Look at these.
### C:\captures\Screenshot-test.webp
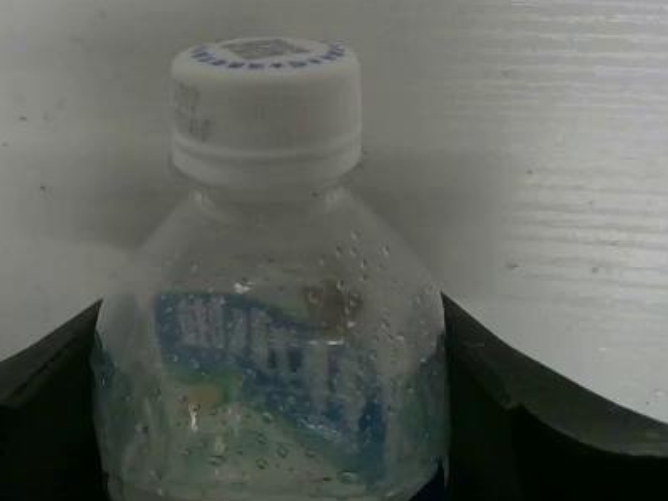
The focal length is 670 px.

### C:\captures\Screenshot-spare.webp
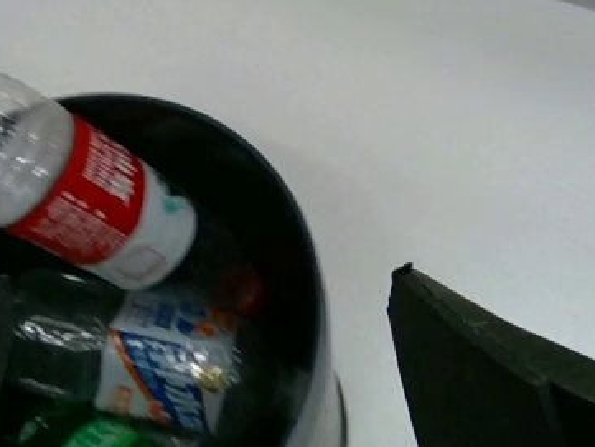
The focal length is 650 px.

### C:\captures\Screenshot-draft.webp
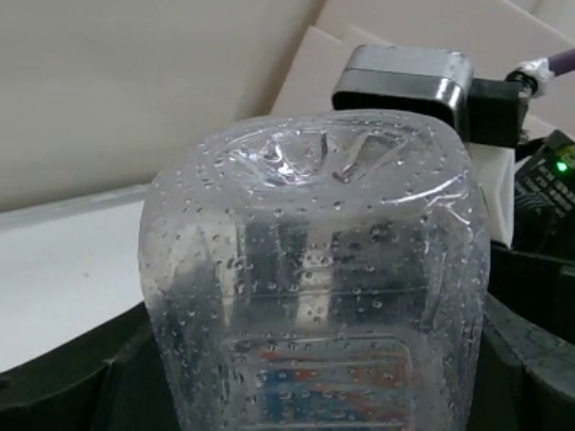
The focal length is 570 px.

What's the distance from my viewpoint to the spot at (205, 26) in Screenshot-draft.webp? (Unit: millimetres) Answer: approx. 928mm
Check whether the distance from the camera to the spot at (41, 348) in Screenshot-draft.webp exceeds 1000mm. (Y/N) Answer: N
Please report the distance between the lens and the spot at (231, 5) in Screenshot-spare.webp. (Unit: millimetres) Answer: approx. 677mm
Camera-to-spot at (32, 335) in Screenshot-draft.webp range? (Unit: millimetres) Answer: approx. 724mm
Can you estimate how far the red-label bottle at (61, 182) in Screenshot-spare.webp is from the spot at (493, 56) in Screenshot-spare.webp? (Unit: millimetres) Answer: approx. 471mm
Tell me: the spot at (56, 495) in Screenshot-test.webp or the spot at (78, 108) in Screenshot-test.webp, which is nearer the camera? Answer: the spot at (56, 495) in Screenshot-test.webp
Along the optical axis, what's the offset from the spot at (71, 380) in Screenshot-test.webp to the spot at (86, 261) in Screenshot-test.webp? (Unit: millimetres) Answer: approx. 66mm
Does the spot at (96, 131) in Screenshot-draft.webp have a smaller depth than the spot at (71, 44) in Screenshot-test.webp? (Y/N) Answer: N
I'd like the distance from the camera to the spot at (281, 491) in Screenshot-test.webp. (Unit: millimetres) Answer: approx. 91mm
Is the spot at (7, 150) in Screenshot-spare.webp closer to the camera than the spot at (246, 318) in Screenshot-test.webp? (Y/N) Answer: N
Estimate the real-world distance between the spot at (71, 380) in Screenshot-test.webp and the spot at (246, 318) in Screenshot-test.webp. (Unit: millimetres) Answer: approx. 28mm
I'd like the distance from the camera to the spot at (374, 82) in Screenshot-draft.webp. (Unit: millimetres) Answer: approx. 183mm
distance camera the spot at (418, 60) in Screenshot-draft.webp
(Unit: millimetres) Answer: approx. 187mm
